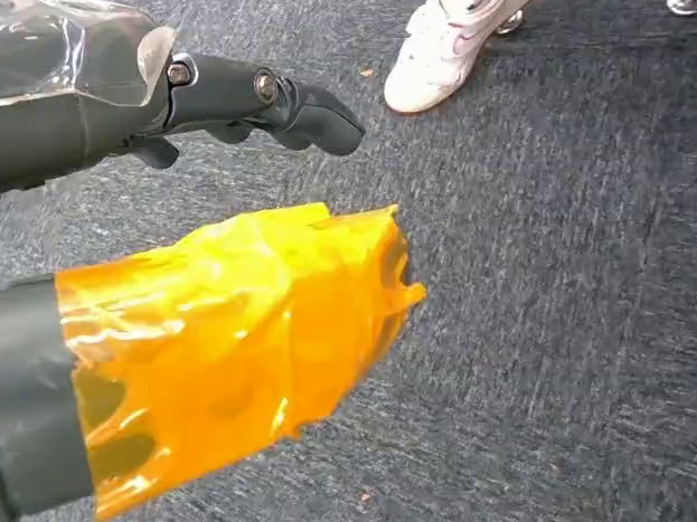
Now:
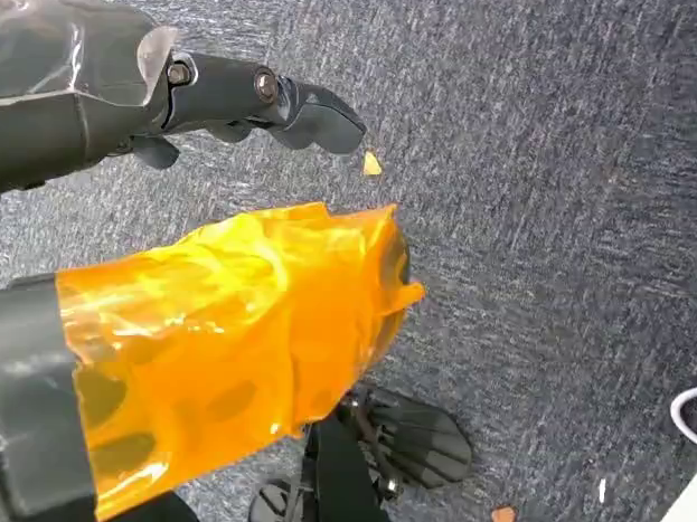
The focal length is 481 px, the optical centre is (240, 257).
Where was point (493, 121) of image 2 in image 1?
[498, 281]
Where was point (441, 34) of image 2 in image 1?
[442, 198]
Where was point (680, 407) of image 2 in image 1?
out of view
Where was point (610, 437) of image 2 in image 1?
out of view
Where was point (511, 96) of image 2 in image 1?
[513, 259]
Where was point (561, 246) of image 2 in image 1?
[577, 410]
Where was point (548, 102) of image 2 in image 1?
[549, 267]
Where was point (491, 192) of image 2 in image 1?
[502, 350]
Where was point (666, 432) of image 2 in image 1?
out of view
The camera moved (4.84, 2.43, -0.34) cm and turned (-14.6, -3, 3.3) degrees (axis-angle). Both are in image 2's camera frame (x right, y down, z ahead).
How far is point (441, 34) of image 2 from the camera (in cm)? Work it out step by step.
Same point in image 1: (442, 198)
Lens distortion: small
With the camera's turn undone = (442, 198) rotated by (14.6, 3, -3.3) degrees = (480, 50)
Shift in x = 480 − 441 = 39 px
Pixels from centre = 480 − 240 = 240 px
Depth = (focal length × move right − pixels from centre × move ahead) / shift = (481 × 4.84 − 240 × (-0.34)) / 39 = (2328.04 − (-81.6)) / 39 = 2409.64 / 39 = 61.8 cm
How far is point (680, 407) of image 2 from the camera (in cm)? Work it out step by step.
Same point in image 1: out of view, so can't triangulate
Depth by eye ≈ 47.1 cm
